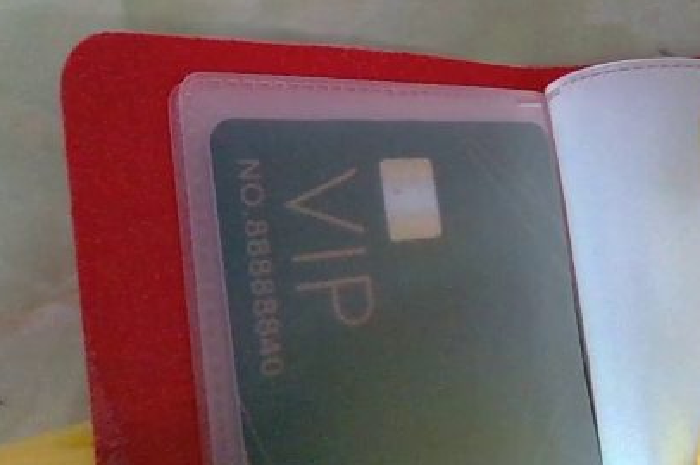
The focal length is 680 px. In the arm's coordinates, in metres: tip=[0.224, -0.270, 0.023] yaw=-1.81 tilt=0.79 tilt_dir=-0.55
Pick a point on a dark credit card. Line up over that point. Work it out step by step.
Dark credit card: pixel (421, 426)
Going straight down, the gripper lands at: (445, 400)
Error right in the image ≈ -0.006 m
Error up in the image ≈ -0.002 m
Image right, in the arm's axes = (cos(yaw), sin(yaw)) = (cos(-1.81), sin(-1.81)) = (-0.237, -0.972)
Image up, in the arm's axes = (-sin(yaw), cos(yaw)) = (0.972, -0.237)
Move = error right * image right + error up * image up = -0.006 * (-0.237, -0.972) + (-0.002) * (0.972, -0.237) = (-0.001, 0.006) m
Goal = tip + move = (0.224, -0.270) + (-0.001, 0.006) = (0.223, -0.264) m
Length of the move = sqrt((-0.001)^2 + 0.006^2) = 0.006 m
Already lined up (within 0.02 m)? 0.006 < 0.02, so yes
